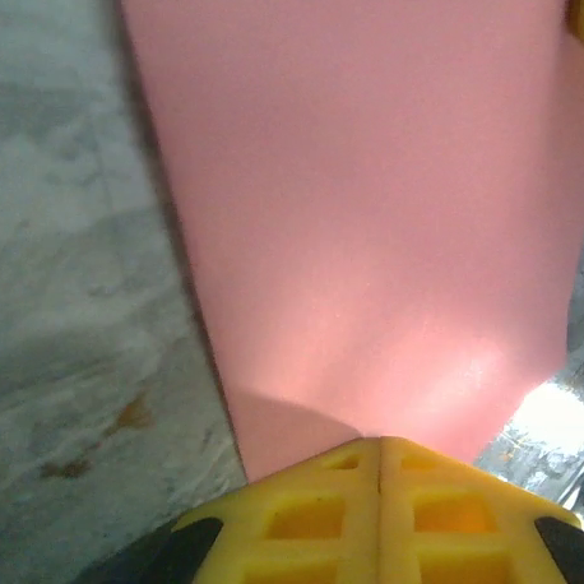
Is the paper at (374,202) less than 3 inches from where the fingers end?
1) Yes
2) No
1
